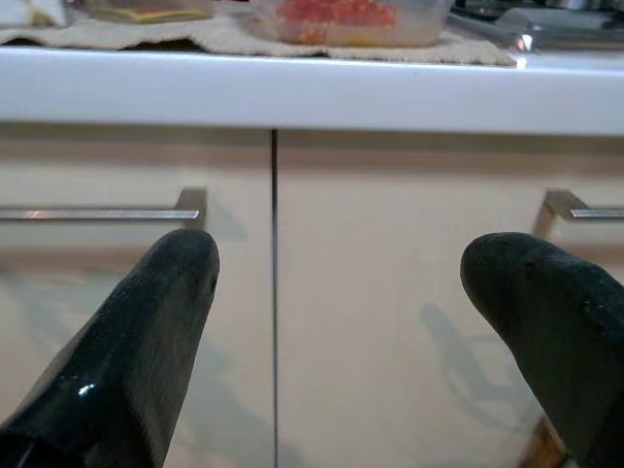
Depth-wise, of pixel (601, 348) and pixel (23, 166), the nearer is pixel (601, 348).
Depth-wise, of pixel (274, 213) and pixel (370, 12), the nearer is pixel (370, 12).
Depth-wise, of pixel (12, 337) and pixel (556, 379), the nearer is pixel (556, 379).
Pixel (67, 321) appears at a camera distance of 32.8 cm.
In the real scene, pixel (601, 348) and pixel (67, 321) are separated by 35.9 cm, point to point.
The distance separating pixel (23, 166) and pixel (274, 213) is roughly 15.8 cm.
